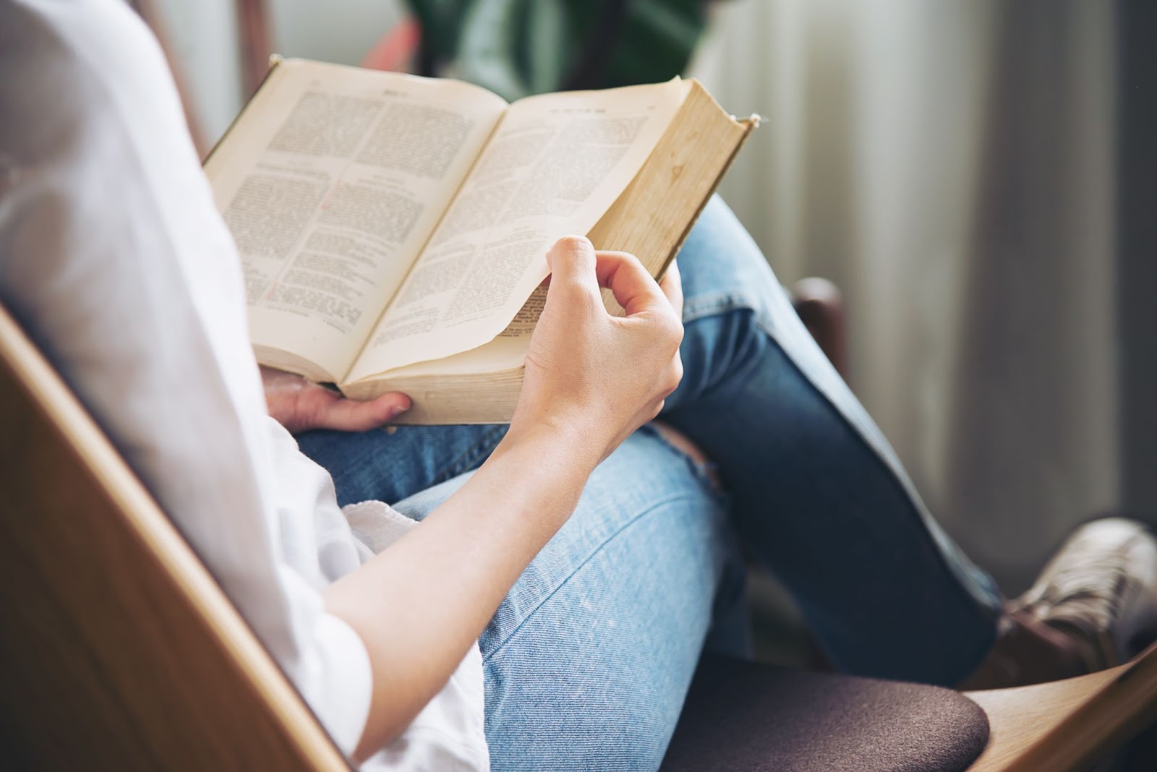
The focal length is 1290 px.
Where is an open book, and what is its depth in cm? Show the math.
Position in the image: (445, 217)
Endpoints: (242, 259), (756, 121)
Apparent size = √((756 − 242)² + (259 − 121)²) = 532 px
Actual size ≈ 27.0 cm
Distance = focal length × actual size ÷ apparent size = 1290 × 27.0 ÷ 532 = 65.5 cm
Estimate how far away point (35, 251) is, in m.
0.397
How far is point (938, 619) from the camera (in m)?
0.787
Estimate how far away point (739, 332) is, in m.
0.736
